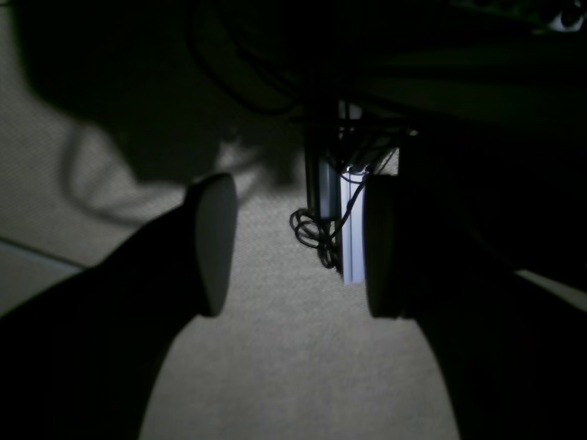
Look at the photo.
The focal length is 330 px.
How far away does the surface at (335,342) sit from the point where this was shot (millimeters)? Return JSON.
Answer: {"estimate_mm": 801}
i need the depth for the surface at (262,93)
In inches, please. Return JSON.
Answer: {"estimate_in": 22.7}
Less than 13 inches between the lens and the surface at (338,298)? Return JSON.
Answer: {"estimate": false}
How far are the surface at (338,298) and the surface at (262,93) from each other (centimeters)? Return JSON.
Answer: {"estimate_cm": 46.1}
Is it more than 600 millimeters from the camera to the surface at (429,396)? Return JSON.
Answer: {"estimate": true}
